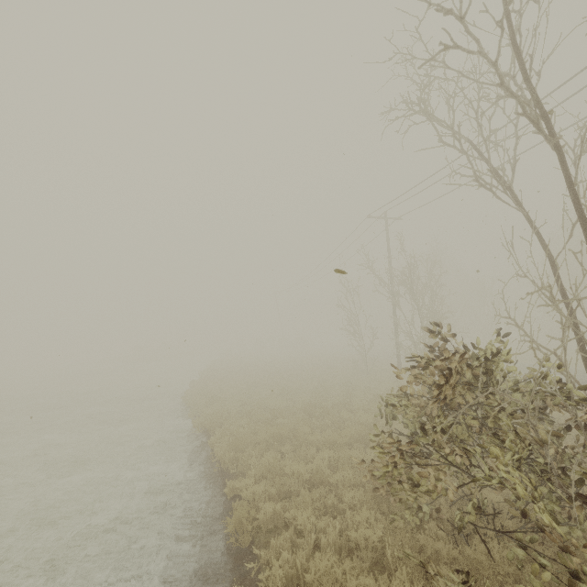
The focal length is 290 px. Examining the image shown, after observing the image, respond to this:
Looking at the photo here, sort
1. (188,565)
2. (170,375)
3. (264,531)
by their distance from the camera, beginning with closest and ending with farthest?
(188,565) < (264,531) < (170,375)

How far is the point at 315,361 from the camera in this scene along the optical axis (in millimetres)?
32094

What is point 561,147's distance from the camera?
4699mm

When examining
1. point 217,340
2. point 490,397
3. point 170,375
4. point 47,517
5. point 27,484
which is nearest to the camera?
point 490,397

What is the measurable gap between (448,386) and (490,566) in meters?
2.63

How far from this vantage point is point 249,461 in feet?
27.4

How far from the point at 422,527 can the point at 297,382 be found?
1456 centimetres

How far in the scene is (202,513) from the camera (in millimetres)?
6695

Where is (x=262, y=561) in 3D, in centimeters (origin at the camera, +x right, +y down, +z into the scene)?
(-53, 462, 505)

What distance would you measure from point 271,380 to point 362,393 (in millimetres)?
7600

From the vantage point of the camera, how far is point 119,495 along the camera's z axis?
800 centimetres

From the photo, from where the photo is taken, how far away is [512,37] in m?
4.83

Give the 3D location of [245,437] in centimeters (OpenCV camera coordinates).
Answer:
(-168, 500, 1023)

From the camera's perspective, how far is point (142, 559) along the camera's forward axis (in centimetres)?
551

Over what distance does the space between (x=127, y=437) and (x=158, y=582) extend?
30.4 ft

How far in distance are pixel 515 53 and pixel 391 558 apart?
8330mm

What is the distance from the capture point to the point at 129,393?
22.4 metres

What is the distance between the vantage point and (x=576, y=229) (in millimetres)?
34312

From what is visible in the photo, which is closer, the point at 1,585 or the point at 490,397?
the point at 490,397

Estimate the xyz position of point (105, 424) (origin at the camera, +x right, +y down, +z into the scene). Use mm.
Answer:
(-9377, 6502, 14602)

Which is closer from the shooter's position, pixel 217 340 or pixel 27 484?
pixel 27 484

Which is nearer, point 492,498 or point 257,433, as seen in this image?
point 492,498
